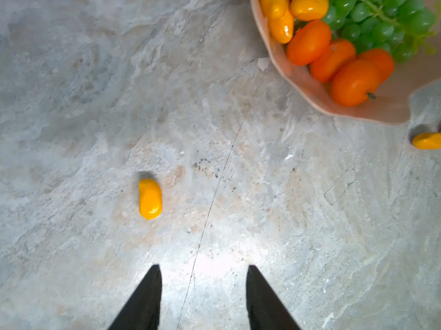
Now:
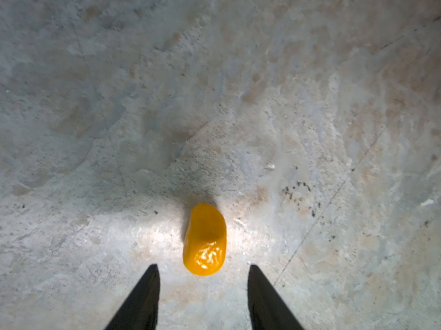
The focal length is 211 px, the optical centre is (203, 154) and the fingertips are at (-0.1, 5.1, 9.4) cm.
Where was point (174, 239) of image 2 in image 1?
[135, 205]
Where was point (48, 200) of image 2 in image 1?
[62, 194]
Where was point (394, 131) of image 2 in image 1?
[250, 120]
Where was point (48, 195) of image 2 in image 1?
[62, 190]
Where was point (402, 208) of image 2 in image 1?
[273, 163]
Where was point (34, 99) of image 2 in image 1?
[51, 142]
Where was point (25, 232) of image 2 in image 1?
[51, 214]
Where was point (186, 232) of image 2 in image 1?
[138, 195]
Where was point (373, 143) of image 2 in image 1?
[239, 128]
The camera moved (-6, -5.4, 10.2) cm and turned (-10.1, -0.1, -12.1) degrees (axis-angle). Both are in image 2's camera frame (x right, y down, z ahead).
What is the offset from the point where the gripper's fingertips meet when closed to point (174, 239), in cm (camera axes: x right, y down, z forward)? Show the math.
Same point in image 1: (135, 205)
Lens distortion: small
Without the rotation = (135, 205) rotated by (10.1, 0.1, 12.1) degrees = (132, 152)
Parallax in y = 152 − 239 = -87 px
Pixels from centre = 152 − 154 = -2 px
Depth = (focal length × move down − pixels from centre × move ahead) / parallax = (211 × (-5.4) − (-2) × 10.2) / (-87) = (-1139.4 − (-20.4)) / (-87) = -1119 / (-87) = 12.9 cm
Right of the camera ≈ -1.8 cm
Down from the camera ≈ 4.9 cm
Offset = (right, down, depth) − fingertips = (-1.8, 4.9, 12.9) − (-0.1, 5.1, 9.4) = (-1.7, -0.2, 3.5) cm
Between the fingers? no
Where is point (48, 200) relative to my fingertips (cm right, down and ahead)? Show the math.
Same point in image 1: (62, 194)
Lens distortion: small
Without the rotation = (62, 194) rotated by (10.1, 0.1, 12.1) degrees = (62, 127)
Parallax in y = 127 − 200 = -73 px
Pixels from centre = 127 − 154 = -27 px
Depth = (focal length × move down − pixels from centre × move ahead) / parallax = (211 × (-5.4) − (-27) × 10.2) / (-73) = (-1139.4 − (-275.4)) / (-73) = -864 / (-73) = 11.8 cm
Right of the camera ≈ -8.7 cm
Down from the camera ≈ 2.4 cm
Offset = (right, down, depth) − fingertips = (-8.7, 2.4, 11.8) − (-0.1, 5.1, 9.4) = (-8.6, -2.7, 2.4) cm
Between the fingers? no
